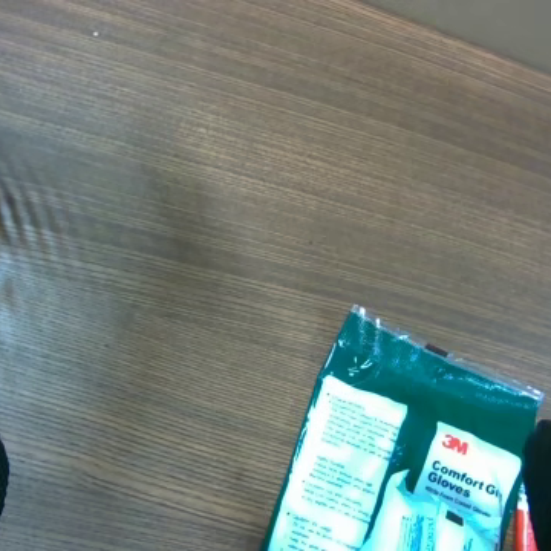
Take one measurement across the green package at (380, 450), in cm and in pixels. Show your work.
Physical size ~ 13.3 cm
Edge pixels: (303, 425), (516, 495)
Size in the image = sqrt((516 - 303)**2 + (495 - 425)**2) = 224 px
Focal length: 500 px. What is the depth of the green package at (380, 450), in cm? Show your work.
Depth = focal length * physical size / size in the image = 500 * 13.3 / 224 = 29.7 cm
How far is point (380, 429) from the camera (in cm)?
28.8
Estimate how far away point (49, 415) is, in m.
0.273
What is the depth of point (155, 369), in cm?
28.9
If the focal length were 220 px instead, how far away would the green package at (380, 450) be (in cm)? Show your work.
Depth = focal length * physical size / size in the image = 220 * 13.3 / 224 = 13.1 cm
